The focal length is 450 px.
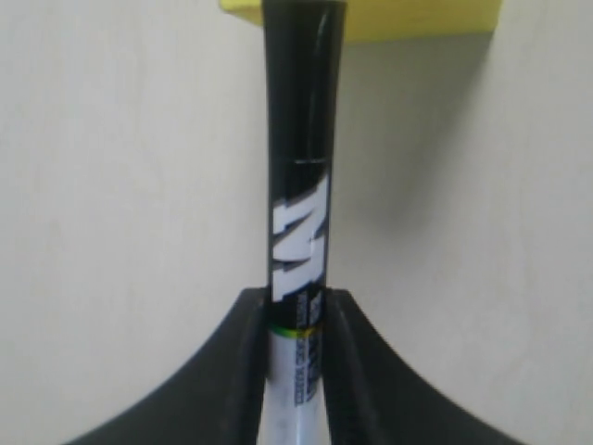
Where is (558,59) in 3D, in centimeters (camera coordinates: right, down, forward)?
(7.5, -4.0, 13.1)

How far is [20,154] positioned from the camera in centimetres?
21.6

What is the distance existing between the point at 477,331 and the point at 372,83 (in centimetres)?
8.9

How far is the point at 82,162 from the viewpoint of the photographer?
0.664 feet

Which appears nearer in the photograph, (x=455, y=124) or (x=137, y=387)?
(x=455, y=124)

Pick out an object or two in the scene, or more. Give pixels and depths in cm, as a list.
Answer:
- marker (298,185): 8.3 cm
- cube (418,18): 12.4 cm

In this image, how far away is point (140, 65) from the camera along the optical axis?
0.600 feet

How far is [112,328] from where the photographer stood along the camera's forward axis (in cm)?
21.2

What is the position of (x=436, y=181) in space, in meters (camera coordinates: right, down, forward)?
(0.046, -0.007, 0.148)

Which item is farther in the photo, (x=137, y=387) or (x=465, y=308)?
(x=137, y=387)

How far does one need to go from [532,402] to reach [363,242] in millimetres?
74

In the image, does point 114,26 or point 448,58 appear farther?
point 114,26

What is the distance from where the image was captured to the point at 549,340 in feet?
0.473

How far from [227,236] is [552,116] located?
119mm

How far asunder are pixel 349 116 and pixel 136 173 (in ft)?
0.311

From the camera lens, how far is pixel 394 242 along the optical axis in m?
0.157

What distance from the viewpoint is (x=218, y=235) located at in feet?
0.600

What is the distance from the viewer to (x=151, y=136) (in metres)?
0.187
